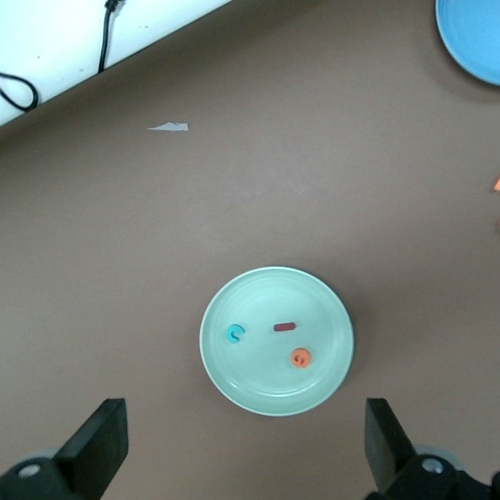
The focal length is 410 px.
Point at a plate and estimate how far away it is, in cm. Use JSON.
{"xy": [277, 374], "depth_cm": 53.9}
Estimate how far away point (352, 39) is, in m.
0.51
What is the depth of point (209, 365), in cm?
52.7
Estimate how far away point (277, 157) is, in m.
0.53
